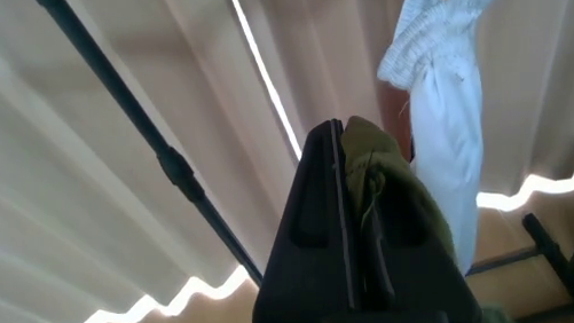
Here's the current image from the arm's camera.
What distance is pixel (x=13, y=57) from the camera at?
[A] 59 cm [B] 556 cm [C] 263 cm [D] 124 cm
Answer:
[A] 59 cm
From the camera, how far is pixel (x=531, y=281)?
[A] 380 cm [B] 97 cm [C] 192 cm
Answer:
[B] 97 cm
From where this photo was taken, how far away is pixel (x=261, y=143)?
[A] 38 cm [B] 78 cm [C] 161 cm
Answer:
[B] 78 cm
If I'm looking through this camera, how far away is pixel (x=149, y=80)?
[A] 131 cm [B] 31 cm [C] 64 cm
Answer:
[C] 64 cm
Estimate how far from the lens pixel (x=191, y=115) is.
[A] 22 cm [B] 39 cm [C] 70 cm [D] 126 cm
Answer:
[C] 70 cm
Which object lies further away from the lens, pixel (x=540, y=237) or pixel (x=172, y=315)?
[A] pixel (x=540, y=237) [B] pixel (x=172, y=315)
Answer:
[B] pixel (x=172, y=315)
